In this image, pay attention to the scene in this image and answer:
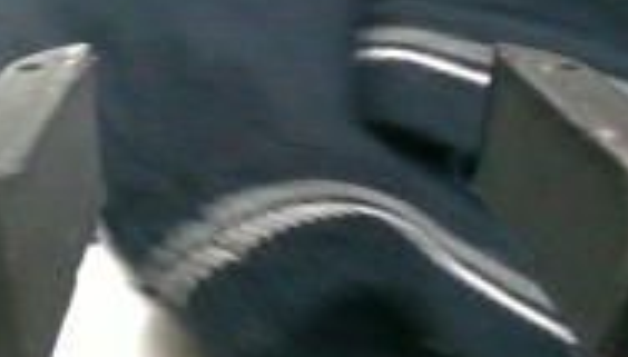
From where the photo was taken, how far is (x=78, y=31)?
0.165m

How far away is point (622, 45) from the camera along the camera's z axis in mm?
181

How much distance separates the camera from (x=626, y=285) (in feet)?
0.255

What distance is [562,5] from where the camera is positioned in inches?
7.10

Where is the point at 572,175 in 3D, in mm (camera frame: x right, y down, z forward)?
(29, -1, 86)

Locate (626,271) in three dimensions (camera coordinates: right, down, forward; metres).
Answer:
(0.032, 0.009, 0.078)

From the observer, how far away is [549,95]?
0.300 ft

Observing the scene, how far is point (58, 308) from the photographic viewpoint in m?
0.089

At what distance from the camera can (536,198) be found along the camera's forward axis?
0.306 feet

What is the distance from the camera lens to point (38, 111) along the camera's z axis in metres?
0.088

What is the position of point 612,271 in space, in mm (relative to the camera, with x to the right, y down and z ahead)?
(31, 10, 79)

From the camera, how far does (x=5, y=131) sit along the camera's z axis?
3.26 inches
